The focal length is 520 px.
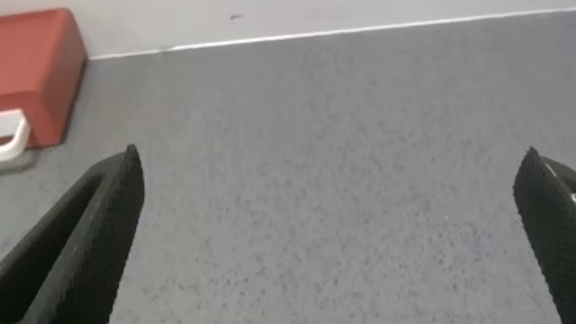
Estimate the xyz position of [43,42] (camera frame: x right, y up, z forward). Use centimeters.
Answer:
(-30.0, 14.7, 64.0)

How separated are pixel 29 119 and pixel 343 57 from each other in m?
0.403

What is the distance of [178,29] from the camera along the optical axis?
29.41 inches

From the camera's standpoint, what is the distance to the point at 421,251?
45.5cm

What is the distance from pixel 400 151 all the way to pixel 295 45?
0.895 ft

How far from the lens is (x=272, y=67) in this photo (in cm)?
71.3

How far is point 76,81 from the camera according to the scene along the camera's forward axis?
2.288 ft

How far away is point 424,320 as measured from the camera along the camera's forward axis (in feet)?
1.323

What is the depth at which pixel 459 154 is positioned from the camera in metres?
0.551

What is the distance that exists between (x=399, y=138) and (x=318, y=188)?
0.389 ft

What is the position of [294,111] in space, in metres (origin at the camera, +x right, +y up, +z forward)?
(0.008, 0.060, 0.631)

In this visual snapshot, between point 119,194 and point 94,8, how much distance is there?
68.9 cm

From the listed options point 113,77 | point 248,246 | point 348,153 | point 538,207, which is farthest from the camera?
point 113,77

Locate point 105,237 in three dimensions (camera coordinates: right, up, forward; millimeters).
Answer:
(-35, -14, 97)

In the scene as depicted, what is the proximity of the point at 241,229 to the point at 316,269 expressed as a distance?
0.283 feet

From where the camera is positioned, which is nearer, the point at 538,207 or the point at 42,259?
the point at 42,259

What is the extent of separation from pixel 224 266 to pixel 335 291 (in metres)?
0.103

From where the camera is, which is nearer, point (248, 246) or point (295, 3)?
point (248, 246)

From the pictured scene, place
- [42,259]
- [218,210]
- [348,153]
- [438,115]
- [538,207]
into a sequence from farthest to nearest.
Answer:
[438,115], [348,153], [218,210], [538,207], [42,259]

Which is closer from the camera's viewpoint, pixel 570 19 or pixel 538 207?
pixel 538 207

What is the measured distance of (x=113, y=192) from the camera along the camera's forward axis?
0.103 m

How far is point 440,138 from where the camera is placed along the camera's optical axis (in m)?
0.572

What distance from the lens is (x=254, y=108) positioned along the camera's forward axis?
0.641 m
